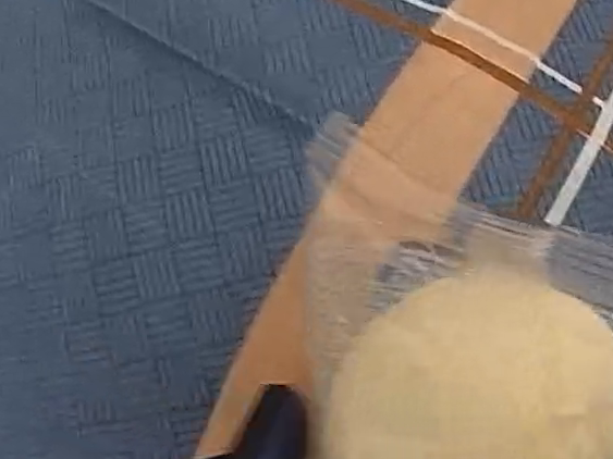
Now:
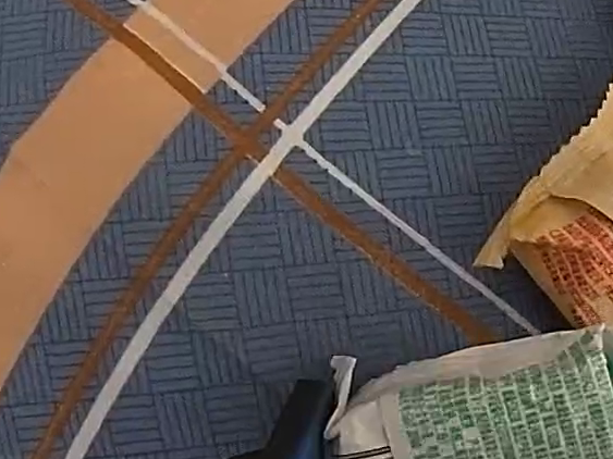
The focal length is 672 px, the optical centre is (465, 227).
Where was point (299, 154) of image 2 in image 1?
out of view
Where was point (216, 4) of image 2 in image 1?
[513, 6]
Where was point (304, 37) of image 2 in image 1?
[597, 27]
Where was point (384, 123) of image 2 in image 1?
out of view
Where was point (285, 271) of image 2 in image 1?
out of view
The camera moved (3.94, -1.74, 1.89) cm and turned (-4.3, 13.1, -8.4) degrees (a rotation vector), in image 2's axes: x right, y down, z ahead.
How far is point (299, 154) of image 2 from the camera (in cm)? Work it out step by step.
Match in image 1: out of view, so can't triangulate
Depth by eye ≈ 13.5 cm
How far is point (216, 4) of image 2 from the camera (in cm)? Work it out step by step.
Match in image 1: (513, 6)
Lens distortion: too large to triangulate
Depth by eye ≈ 13.5 cm
